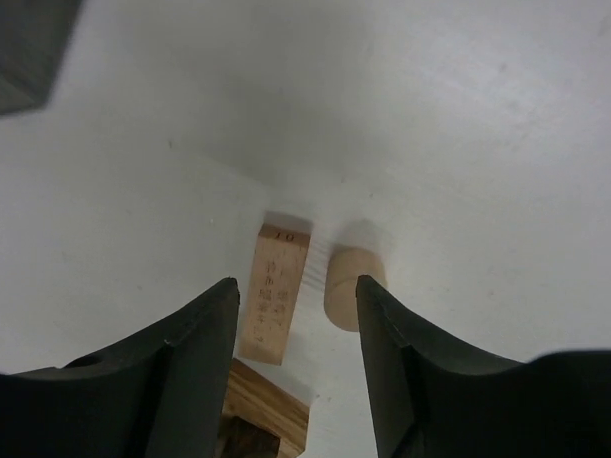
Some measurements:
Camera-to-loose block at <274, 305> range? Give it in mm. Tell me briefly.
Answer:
Estimated at 199 mm.
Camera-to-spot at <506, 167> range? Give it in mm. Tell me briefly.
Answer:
Estimated at 174 mm.
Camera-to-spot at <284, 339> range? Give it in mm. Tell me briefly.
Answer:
Estimated at 207 mm.
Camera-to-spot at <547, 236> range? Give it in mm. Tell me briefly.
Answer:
Estimated at 185 mm.
